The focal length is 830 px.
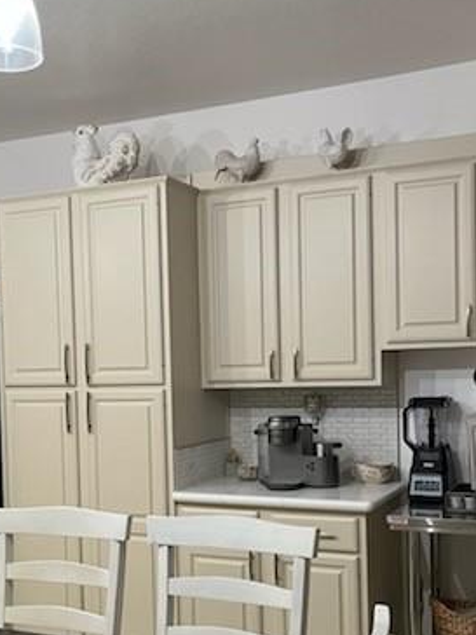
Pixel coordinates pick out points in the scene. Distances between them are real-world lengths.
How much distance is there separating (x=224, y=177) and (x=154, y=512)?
155 centimetres

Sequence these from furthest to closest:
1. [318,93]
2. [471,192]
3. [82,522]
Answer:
1. [318,93]
2. [471,192]
3. [82,522]

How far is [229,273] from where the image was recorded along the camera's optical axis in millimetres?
3725

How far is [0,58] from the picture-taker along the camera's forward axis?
1832 mm

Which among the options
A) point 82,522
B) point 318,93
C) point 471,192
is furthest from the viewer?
point 318,93

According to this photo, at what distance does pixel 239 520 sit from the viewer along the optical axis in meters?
2.09

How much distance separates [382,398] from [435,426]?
33cm

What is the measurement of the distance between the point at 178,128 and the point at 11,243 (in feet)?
3.35

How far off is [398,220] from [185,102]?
1257 millimetres

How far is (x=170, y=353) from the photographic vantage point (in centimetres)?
351

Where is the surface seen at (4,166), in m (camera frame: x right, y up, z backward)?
(-1.30, 0.84, -4.64)

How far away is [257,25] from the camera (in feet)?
10.5

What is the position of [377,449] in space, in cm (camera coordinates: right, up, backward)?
(63, -60, -372)

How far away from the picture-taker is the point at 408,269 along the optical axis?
134 inches

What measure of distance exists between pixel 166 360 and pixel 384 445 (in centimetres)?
106

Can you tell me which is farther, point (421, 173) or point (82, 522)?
point (421, 173)

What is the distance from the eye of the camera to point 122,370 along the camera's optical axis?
3.61 meters

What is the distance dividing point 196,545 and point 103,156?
2351mm

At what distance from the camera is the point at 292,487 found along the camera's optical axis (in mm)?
3449

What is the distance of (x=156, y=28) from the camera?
3.18 metres

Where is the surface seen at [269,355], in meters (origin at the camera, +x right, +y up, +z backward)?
(0.14, -0.17, -3.61)

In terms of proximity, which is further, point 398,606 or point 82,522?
point 398,606

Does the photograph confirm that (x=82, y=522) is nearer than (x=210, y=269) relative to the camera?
Yes
